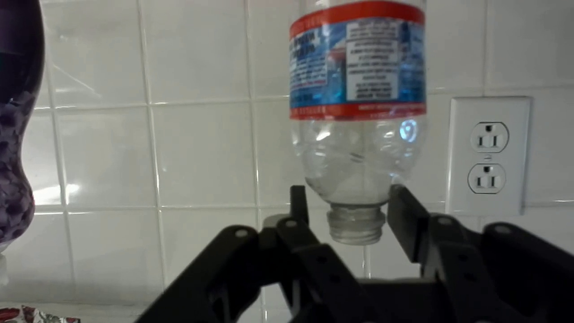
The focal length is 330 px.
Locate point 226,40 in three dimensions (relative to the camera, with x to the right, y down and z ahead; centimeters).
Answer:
(-6.0, -11.9, 31.7)

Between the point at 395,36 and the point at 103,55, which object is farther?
the point at 103,55

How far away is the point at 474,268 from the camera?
93 mm

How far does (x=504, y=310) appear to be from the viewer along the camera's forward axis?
0.075 m

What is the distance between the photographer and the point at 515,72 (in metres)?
0.288

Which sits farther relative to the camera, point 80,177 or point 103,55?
point 80,177

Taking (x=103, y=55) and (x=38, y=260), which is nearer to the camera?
(x=103, y=55)

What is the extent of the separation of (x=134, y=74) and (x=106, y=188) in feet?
0.415

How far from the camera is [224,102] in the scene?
32.6cm

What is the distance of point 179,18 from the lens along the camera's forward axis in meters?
0.322

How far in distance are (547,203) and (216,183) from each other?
31.2 centimetres

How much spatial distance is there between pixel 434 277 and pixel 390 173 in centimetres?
5.0

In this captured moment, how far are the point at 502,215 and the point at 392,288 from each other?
10.66 inches

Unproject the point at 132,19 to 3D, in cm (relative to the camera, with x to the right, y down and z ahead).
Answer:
(-15.6, -14.4, 32.9)

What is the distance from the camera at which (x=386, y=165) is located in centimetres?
14.2

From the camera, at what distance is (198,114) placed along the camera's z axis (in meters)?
0.331

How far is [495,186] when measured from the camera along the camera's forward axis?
0.303 m

